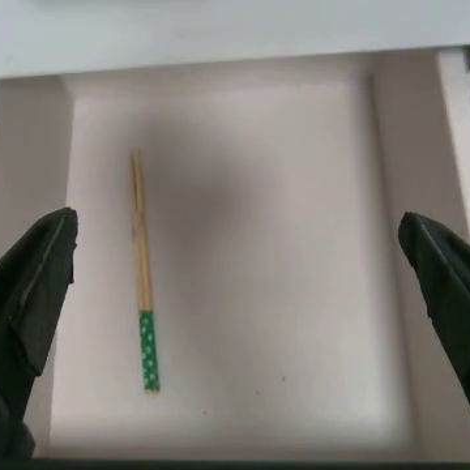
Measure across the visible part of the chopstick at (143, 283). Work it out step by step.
Real span ≈ 23.5 cm
Edges: (134, 150), (152, 392)
Span in pixels = sqrt((152 - 134)^2 + (392 - 150)^2) = 243 px
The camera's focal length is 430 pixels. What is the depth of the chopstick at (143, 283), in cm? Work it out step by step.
Distance from the camera = focal length * real span / span in pixels = 430 * 23.5 / 243 = 41.6 cm
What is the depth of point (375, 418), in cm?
36.2
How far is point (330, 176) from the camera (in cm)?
41.3
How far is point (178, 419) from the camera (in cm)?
37.9
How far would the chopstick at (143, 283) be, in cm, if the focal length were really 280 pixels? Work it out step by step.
Distance from the camera = focal length * real span / span in pixels = 280 * 23.5 / 243 = 27.1 cm
